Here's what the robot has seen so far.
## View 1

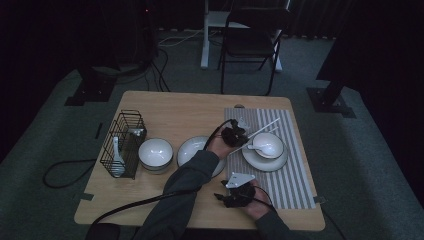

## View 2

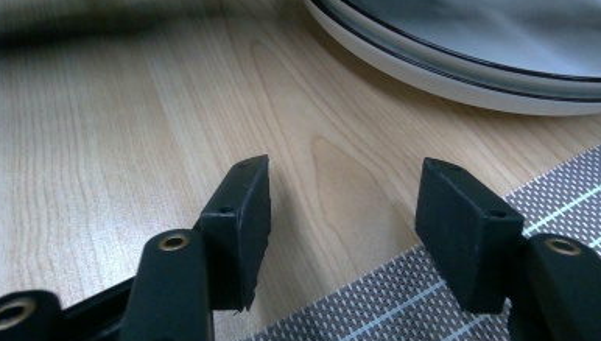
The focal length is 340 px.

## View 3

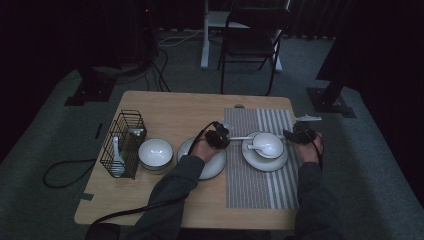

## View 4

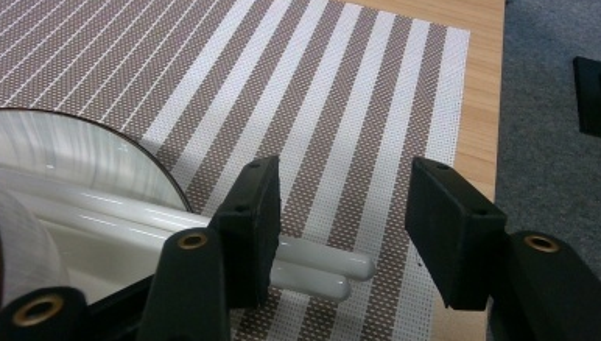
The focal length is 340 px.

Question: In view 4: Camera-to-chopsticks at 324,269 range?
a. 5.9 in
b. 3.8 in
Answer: b. 3.8 in

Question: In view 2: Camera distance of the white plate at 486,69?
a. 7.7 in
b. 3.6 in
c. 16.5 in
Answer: b. 3.6 in

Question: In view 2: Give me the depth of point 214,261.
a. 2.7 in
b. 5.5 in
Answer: a. 2.7 in

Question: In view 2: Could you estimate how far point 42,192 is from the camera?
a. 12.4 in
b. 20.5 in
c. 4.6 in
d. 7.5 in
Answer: c. 4.6 in

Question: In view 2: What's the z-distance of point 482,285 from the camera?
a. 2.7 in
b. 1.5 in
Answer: a. 2.7 in

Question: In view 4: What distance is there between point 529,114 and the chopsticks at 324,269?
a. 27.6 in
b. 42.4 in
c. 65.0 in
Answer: b. 42.4 in

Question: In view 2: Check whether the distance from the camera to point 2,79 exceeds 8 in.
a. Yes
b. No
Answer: b. No

